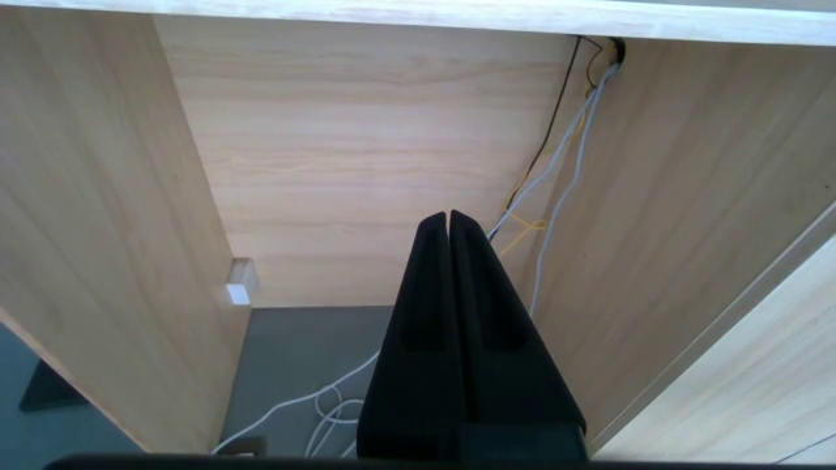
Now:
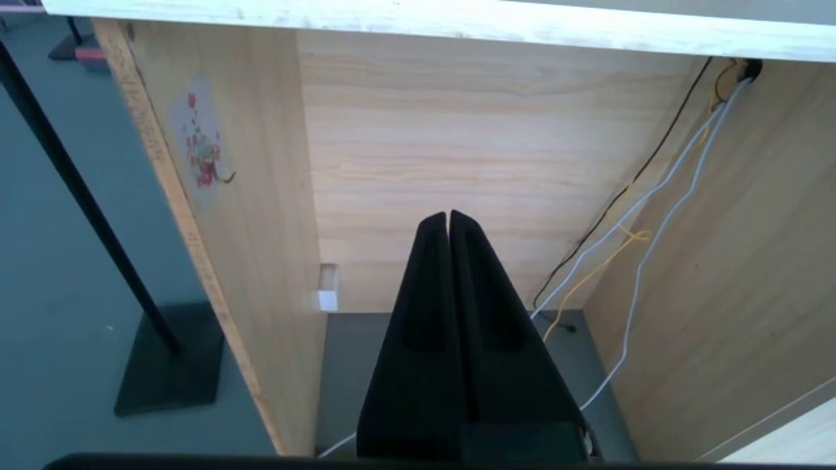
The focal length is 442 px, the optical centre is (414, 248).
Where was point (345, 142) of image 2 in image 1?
[230, 135]
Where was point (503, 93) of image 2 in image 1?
[378, 83]
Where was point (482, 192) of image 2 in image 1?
[381, 184]
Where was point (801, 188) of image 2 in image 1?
[651, 171]
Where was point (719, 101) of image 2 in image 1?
[591, 87]
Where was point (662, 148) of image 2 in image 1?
[552, 136]
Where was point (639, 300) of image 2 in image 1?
[546, 292]
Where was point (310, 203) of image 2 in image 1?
[203, 195]
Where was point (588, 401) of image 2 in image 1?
hidden
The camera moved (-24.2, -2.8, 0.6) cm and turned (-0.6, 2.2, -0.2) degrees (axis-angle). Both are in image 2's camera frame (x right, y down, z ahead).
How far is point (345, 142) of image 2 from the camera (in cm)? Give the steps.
In image 1: (230, 135)
Lens distortion: small
With the camera's turn undone = (230, 135) rotated by (0.6, -2.2, 0.2) degrees = (210, 127)
Disparity in x = 210 - 345 = -135 px
Pixels from centre = 210 - 414 = -204 px
Depth = (focal length * move right - pixels from centre * move ahead) / disparity = (442 * (-24.2) - (-204) * 0.6) / (-135) = (-10696.4 - (-122.4)) / (-135) = -10574 / (-135) = 78.3 cm
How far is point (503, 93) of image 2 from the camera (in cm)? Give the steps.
In image 1: (378, 83)
Lens distortion: small
With the camera's turn undone = (378, 83) rotated by (0.6, -2.2, 0.2) degrees = (361, 77)
Disparity in x = 361 - 503 = -142 px
Pixels from centre = 361 - 414 = -53 px
Depth = (focal length * move right - pixels from centre * move ahead) / disparity = (442 * (-24.2) - (-53) * 0.6) / (-142) = (-10696.4 - (-31.8)) / (-142) = -10664.6 / (-142) = 75.1 cm
